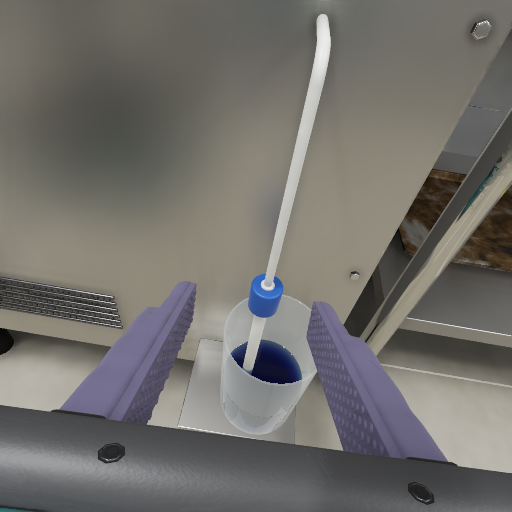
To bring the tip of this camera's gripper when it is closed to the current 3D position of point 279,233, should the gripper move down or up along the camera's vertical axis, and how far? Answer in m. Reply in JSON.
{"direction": "up", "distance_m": 0.049}

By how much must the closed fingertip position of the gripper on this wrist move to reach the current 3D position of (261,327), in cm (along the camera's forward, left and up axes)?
(12.7, -0.7, -3.6)

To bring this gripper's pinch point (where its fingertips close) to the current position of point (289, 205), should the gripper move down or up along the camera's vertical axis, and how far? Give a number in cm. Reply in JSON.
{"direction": "up", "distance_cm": 6.6}

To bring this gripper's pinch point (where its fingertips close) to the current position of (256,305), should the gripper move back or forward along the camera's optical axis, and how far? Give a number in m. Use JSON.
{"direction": "forward", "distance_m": 0.091}

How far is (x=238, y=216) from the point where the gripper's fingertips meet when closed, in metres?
0.14

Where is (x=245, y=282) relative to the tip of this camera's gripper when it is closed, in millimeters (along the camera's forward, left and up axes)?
(184, 10, 3)

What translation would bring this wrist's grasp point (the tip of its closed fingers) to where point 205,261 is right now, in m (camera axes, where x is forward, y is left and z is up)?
(0.167, 0.052, 0.027)

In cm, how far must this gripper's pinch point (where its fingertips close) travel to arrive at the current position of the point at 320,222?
14.1

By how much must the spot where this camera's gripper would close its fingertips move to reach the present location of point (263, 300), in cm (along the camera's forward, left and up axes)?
(8.2, -0.8, -0.5)

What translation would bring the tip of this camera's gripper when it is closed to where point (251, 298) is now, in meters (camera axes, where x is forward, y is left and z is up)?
(0.092, 0.002, -0.004)

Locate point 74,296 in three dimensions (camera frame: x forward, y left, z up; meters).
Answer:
(0.446, 0.234, -0.052)

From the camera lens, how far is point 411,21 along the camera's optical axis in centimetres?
20.2

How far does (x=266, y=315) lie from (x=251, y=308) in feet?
0.05

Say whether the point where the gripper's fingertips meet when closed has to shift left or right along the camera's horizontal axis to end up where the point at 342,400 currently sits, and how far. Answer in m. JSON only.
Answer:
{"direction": "right", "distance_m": 0.034}

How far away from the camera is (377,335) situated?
52.7 cm

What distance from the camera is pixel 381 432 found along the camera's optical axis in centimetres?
9.8

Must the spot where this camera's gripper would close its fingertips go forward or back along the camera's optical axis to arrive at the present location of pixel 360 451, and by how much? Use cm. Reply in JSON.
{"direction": "back", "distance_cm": 9.8}

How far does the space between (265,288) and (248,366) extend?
0.464 feet

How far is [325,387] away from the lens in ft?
0.51
